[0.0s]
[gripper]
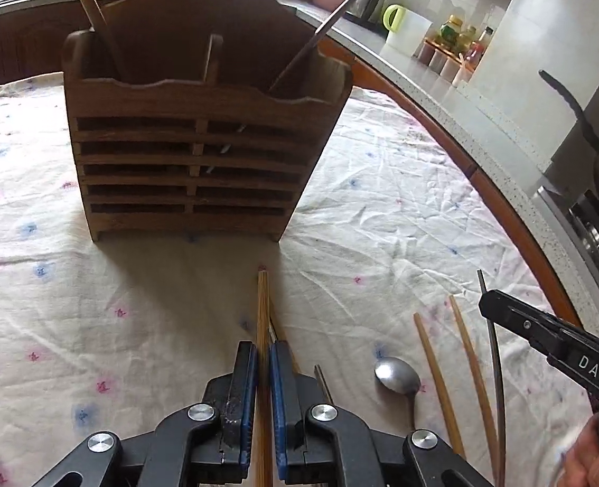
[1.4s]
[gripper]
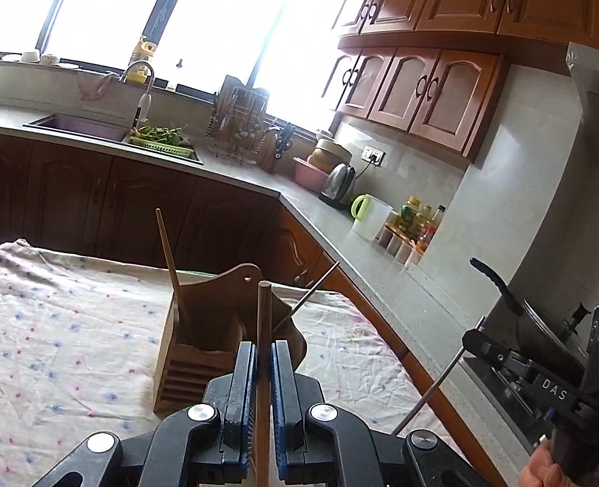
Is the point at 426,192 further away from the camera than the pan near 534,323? Yes.
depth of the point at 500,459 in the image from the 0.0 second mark Approximately 0.185m.
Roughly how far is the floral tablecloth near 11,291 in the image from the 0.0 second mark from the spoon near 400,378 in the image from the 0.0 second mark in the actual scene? Approximately 0.262m.
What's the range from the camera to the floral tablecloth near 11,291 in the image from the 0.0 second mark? Approximately 0.144m.
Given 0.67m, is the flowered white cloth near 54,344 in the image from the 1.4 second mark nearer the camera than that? Yes.
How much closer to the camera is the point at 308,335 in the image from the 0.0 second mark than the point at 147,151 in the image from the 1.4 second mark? 0.951m.
